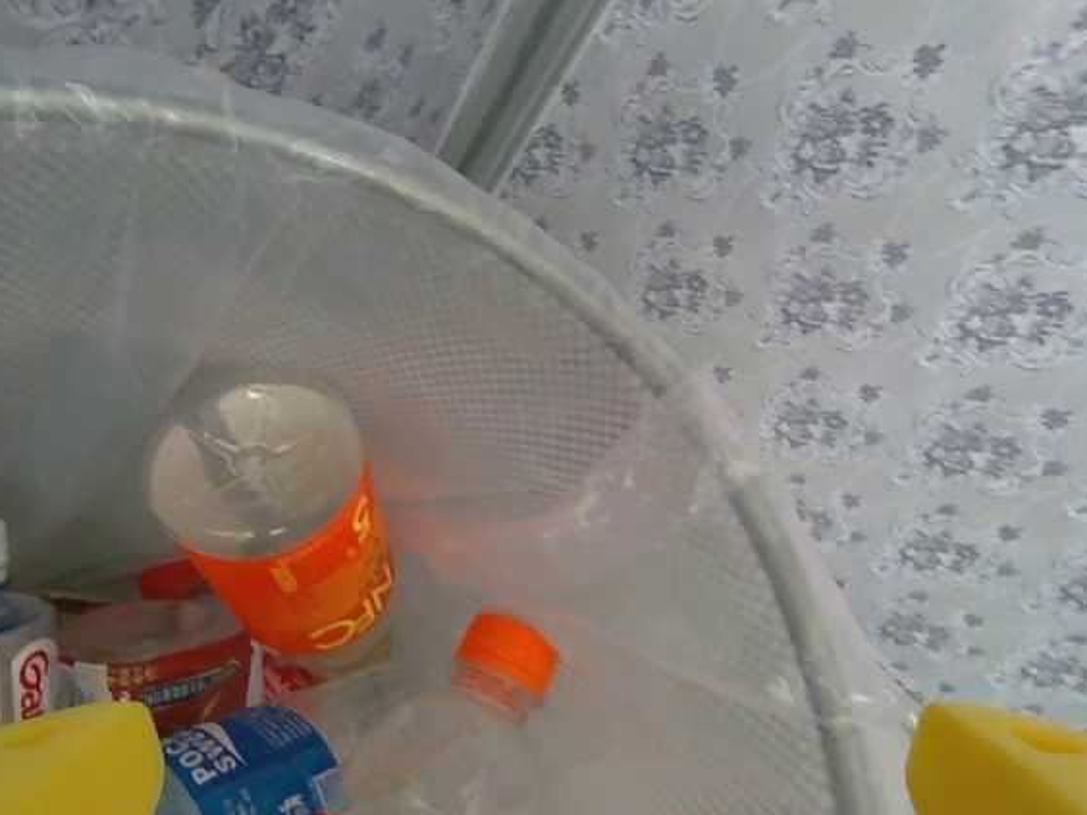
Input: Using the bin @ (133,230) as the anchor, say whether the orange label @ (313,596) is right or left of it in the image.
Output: right
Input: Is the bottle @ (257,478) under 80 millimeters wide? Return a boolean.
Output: true
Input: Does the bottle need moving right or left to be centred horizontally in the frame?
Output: right
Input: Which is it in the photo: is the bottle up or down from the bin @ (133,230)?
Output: down
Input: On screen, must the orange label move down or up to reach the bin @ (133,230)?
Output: up
